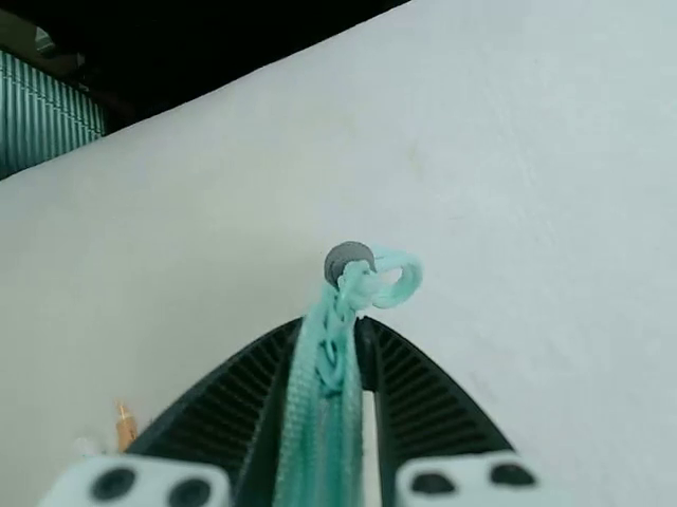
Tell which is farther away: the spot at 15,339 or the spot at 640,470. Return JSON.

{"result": "spot at 15,339"}

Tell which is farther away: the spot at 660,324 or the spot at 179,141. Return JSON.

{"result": "spot at 179,141"}

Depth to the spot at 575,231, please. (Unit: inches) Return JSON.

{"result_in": 11.4}

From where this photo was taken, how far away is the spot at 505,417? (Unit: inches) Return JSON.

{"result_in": 11.0}

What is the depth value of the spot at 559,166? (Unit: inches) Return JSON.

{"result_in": 11.8}

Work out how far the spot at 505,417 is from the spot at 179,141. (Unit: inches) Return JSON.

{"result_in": 12.1}

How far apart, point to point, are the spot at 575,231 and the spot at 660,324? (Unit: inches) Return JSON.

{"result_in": 2.7}

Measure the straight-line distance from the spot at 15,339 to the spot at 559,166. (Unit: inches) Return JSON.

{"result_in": 16.7}

